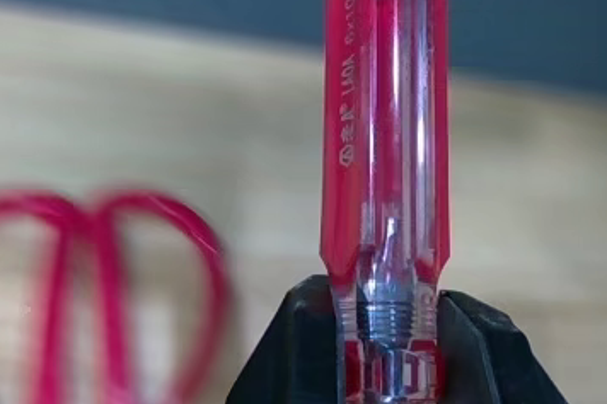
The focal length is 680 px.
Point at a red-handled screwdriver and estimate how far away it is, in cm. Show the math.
Position in the image: (384, 137)
Opposite edges: (321, 217), (449, 217)
Span in the image = 449 - 321 = 128 px
True span ~ 2.3 cm
Depth = focal length * true span / span in the image = 680 * 2.3 / 128 = 12.2 cm
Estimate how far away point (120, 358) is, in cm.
20.5
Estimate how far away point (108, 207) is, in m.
0.23
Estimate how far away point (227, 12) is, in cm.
26.7
